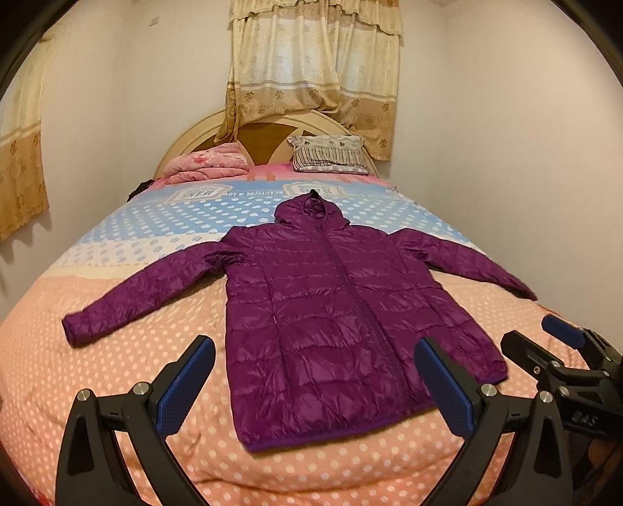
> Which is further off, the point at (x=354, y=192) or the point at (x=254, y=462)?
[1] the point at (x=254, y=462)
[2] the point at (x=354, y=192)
2
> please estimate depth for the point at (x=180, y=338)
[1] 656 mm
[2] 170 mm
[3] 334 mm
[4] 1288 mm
3
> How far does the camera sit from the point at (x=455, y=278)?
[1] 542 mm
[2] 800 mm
1
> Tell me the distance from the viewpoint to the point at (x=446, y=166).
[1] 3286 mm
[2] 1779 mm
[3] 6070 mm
2
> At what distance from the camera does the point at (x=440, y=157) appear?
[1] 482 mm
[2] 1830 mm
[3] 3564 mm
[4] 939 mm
2
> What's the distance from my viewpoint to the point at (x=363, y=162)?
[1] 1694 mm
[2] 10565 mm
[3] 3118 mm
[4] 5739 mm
1
